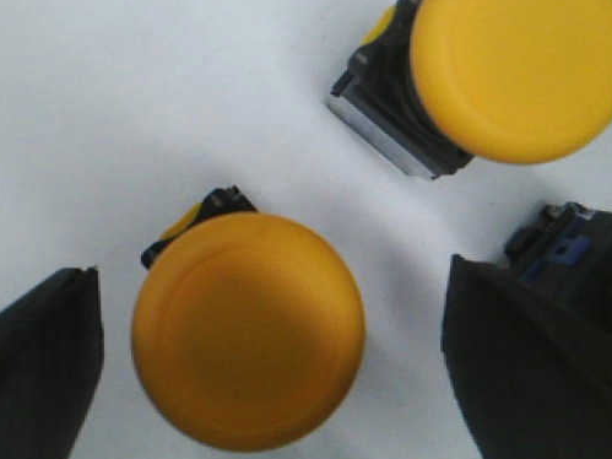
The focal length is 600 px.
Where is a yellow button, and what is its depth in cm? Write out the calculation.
Position in the image: (248, 330)
Edges: (159, 412), (328, 243)
Size in the image = sqrt((328 - 159)^2 + (412 - 243)^2) = 239 px
Actual size: about 3.8 cm
Depth = focal length * actual size / size in the image = 600 * 3.8 / 239 = 9.5 cm
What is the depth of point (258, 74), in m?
0.175
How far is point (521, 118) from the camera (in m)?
0.103
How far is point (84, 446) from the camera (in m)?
0.169
